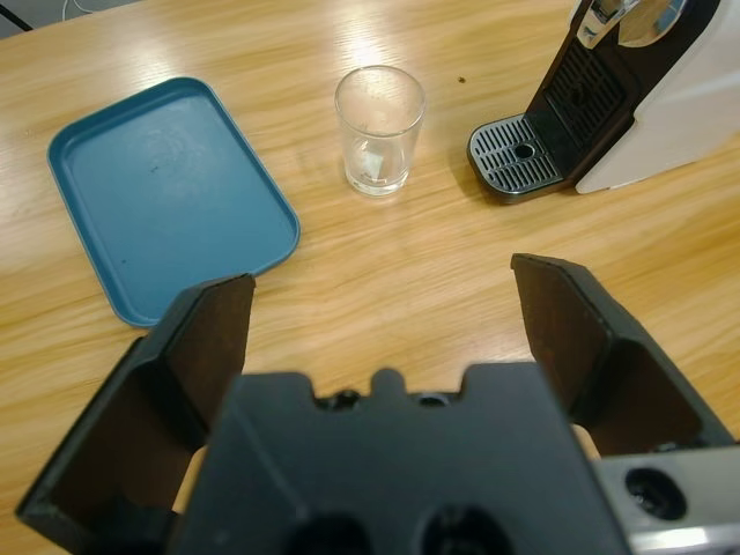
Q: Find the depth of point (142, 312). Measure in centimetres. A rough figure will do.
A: The camera is 29 centimetres from point (142, 312).
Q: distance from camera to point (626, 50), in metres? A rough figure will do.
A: Approximately 0.23 metres.
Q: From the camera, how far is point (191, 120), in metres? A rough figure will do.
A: It's 0.35 metres away.
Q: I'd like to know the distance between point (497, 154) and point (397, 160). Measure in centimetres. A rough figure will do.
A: approx 11 centimetres
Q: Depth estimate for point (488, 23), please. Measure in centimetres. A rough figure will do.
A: I'd estimate 42 centimetres.
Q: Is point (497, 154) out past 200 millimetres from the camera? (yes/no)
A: yes
